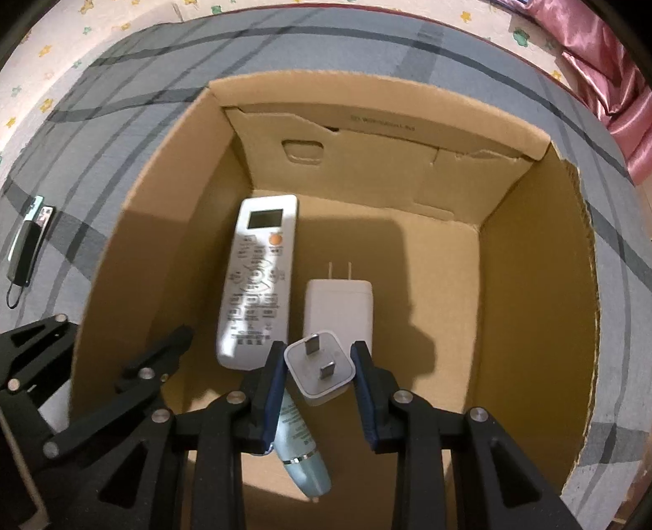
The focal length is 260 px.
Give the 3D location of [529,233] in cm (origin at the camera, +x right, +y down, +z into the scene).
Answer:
(12.8, -2.2, 12.3)

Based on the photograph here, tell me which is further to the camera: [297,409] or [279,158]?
[279,158]

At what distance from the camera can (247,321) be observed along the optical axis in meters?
0.15

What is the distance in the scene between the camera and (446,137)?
0.13 meters

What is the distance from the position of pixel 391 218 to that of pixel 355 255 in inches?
1.77

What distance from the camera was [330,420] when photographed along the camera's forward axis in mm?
149

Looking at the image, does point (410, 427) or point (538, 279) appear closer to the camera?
point (410, 427)

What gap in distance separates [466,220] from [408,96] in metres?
0.12

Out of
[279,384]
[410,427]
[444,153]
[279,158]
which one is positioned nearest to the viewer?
[410,427]

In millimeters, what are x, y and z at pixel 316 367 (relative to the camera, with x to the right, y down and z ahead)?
(-4, 43, 103)

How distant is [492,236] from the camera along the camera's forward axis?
0.17 meters

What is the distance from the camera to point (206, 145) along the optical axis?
0.13m

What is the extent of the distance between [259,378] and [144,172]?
4.34 inches

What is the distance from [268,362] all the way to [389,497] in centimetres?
14.6

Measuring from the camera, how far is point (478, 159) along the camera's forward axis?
0.13m

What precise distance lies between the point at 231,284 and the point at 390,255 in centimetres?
11.7

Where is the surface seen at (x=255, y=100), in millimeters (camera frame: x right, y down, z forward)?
(-42, -103, 131)

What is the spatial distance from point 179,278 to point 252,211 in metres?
0.09

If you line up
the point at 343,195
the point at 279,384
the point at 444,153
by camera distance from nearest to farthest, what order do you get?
the point at 279,384 → the point at 444,153 → the point at 343,195

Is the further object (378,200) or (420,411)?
(378,200)

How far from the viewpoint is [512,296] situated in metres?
0.13

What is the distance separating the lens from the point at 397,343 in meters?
0.17

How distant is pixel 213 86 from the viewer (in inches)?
4.78
